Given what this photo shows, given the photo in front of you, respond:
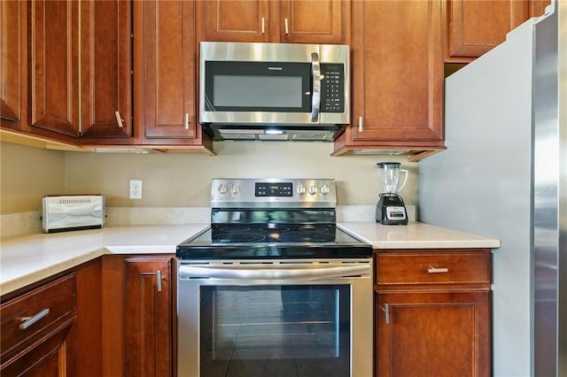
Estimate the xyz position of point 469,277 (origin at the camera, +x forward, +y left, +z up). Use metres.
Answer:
(1.24, -0.80, -0.38)

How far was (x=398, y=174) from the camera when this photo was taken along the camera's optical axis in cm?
178

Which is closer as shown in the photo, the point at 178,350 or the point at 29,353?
the point at 29,353

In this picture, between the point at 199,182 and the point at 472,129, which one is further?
the point at 199,182

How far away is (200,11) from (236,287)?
1.36 meters

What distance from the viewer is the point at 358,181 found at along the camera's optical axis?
1866 mm

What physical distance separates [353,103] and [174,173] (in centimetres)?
115

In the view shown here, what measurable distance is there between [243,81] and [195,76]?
25 centimetres

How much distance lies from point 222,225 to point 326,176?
720mm

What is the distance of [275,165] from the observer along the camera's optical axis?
183cm

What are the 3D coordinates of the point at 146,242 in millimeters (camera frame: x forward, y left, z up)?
(1198, 572, -227)

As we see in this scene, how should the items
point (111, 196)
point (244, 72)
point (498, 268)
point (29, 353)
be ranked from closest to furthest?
point (29, 353), point (498, 268), point (244, 72), point (111, 196)

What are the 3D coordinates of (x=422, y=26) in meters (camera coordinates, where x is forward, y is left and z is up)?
(1.51, -0.73, 0.86)

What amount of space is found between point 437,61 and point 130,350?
1.99 metres

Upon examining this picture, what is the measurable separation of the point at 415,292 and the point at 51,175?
2.00 meters

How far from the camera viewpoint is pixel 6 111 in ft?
3.39

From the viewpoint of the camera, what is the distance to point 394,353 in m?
1.22

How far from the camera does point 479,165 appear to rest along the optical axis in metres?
1.31

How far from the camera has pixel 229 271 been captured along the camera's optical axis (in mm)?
1146

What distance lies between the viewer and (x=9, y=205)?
4.49ft

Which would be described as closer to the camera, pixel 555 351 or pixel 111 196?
pixel 555 351

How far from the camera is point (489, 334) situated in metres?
1.23

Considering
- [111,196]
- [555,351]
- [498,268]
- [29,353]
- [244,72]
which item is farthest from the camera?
[111,196]
